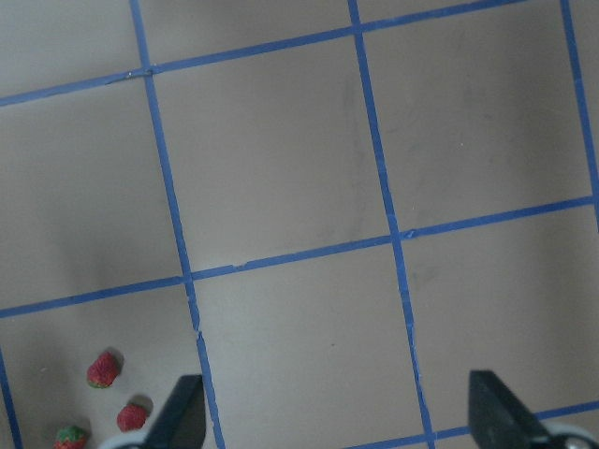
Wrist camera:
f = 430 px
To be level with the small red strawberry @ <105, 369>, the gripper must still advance 30.6 centimetres.
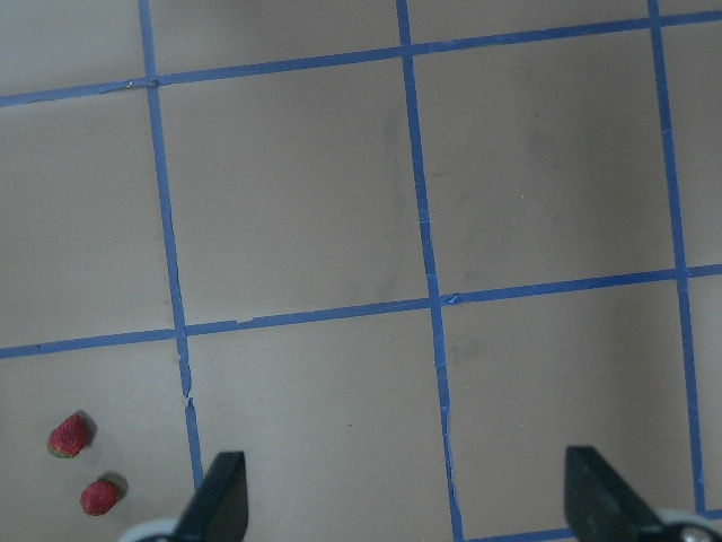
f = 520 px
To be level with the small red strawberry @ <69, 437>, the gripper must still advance 30.3 centimetres.
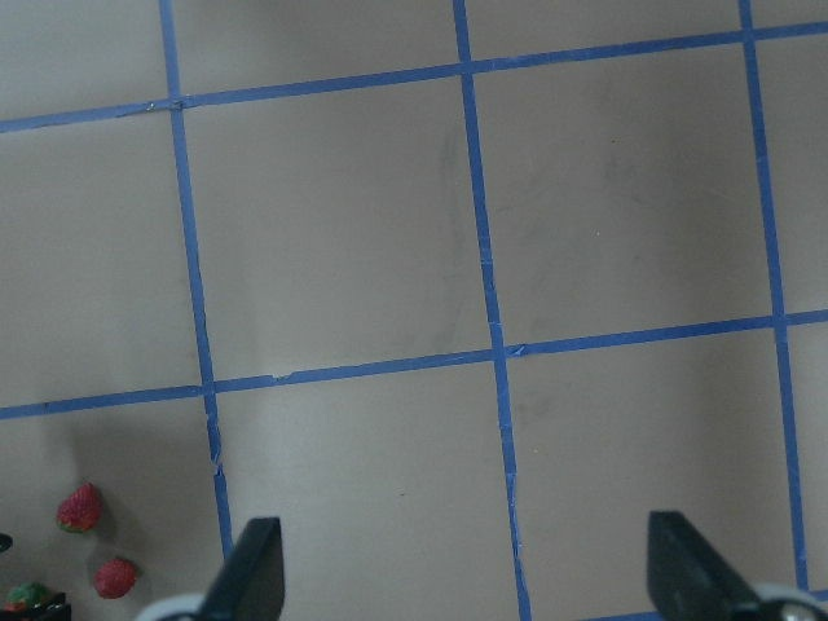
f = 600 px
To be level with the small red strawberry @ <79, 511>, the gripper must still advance 30.1 centimetres.
